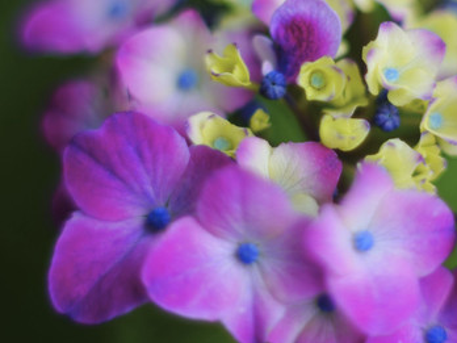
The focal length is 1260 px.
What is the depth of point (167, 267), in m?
0.186
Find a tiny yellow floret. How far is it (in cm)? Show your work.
Position in the image: (216, 133)
Edge pixels: (188, 124), (250, 136)
Size in pixels = sqrt((250 - 188)^2 + (136 - 124)^2) = 63 px
True size: about 1.0 cm
Distance from the camera = focal length * true size / size in pixels = 1260 * 1.0 / 63 = 20.0 cm
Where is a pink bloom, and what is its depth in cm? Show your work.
Position in the image: (120, 210)
Edge pixels: (72, 316), (159, 124)
Size in pixels = sqrt((159 - 72)^2 + (316 - 124)^2) = 211 px
True size: about 3.3 cm
Distance from the camera = focal length * true size / size in pixels = 1260 * 3.3 / 211 = 19.7 cm
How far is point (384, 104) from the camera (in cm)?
20.6
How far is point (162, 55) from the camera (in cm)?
21.6
